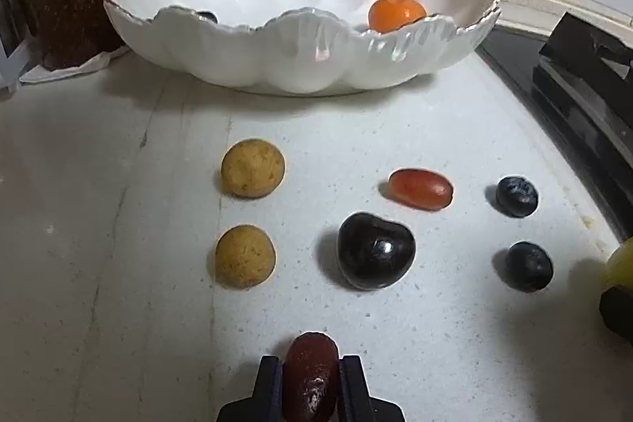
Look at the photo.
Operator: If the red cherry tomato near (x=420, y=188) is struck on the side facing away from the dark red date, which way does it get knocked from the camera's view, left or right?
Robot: Left
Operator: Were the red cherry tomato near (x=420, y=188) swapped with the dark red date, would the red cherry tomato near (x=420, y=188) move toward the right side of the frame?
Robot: No
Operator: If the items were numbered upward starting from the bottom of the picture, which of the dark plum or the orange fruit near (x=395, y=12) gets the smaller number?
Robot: The dark plum
